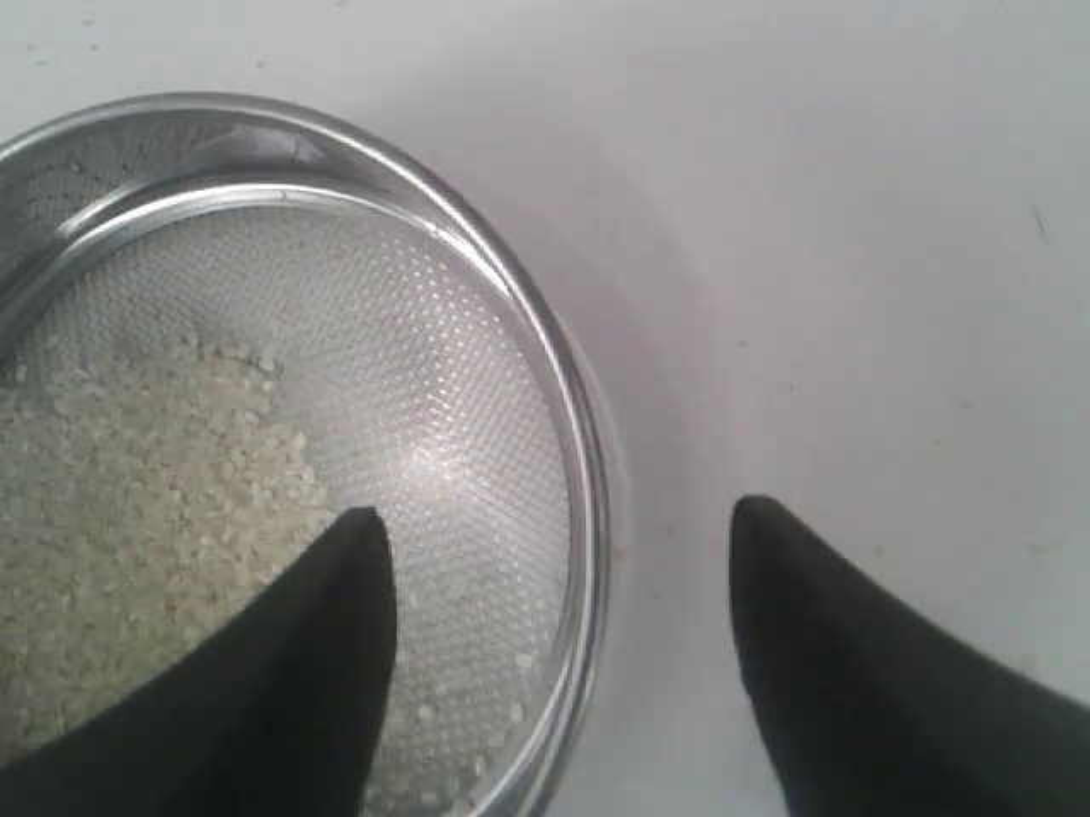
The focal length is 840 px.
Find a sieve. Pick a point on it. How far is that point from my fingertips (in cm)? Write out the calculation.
Where the fingertips would meet: at (539, 590), depth: about 12.0 cm
Sieve: at (235, 220), depth: about 23.1 cm
Ahead = object depth - fingertip depth = 23.1 - 12.0 = 11.1 cm
Right of the fingertips: about -8.4 cm
Down from the fingertips: about -7.2 cm
Total distance = sqrt(ahead^2 + right^2 + down^2) = sqrt(11.1^2 + (-8.4)^2 + (-7.2)^2) = 15.7 cm
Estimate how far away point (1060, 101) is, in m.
0.20
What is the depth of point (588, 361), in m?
0.21
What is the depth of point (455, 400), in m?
0.21
